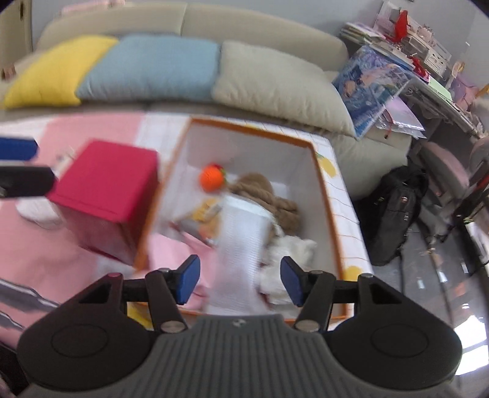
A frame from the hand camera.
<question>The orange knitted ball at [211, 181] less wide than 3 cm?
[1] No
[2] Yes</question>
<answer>1</answer>
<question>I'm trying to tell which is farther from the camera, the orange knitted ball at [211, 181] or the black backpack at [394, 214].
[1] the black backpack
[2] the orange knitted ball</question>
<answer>1</answer>
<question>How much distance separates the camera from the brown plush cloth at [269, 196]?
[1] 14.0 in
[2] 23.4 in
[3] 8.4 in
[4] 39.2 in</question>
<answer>1</answer>
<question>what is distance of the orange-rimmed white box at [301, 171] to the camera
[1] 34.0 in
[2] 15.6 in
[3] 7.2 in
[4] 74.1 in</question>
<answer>2</answer>
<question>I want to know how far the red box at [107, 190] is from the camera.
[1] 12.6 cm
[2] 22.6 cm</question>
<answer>2</answer>
